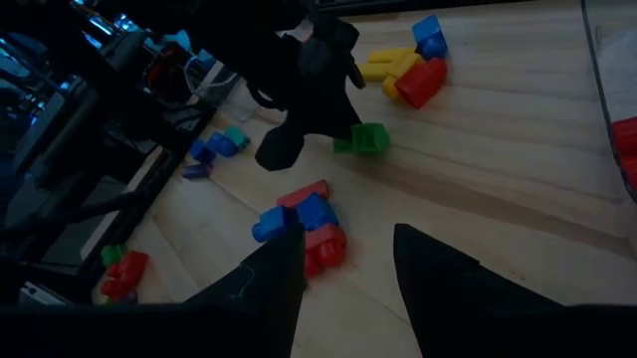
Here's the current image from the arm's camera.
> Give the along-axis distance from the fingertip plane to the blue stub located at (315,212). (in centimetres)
It's 24 cm.
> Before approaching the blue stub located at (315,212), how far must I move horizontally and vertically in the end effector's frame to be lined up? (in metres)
Shift 0.02 m to the left and 0.11 m down.
